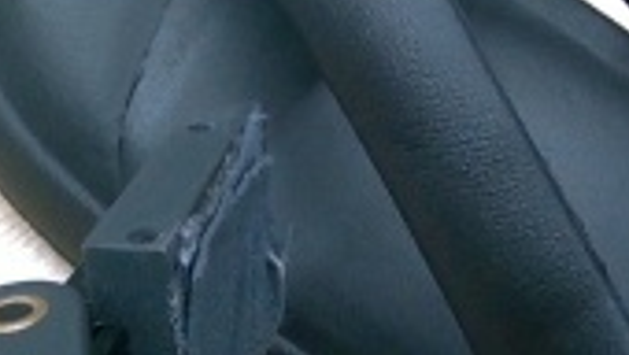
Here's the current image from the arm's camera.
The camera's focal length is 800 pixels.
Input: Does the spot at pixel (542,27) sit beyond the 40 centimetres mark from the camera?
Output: no
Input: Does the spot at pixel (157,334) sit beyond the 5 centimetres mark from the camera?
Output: yes
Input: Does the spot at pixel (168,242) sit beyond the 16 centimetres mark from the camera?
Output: no
